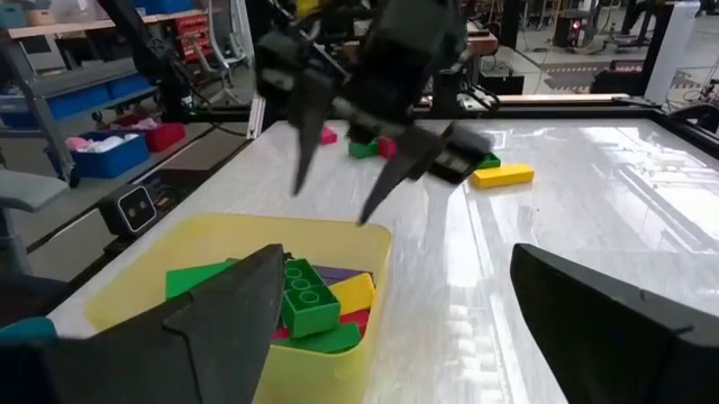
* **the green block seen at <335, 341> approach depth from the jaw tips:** 9.3 cm
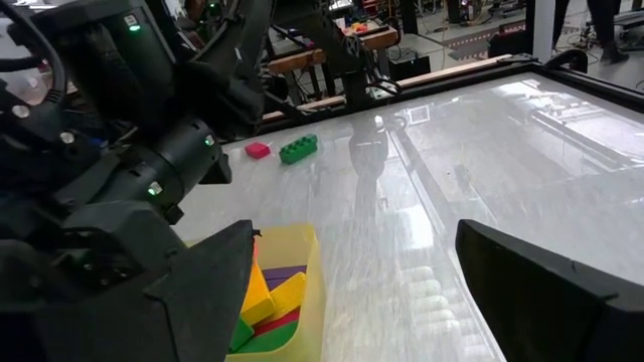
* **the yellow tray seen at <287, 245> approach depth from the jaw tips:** 17.0 cm
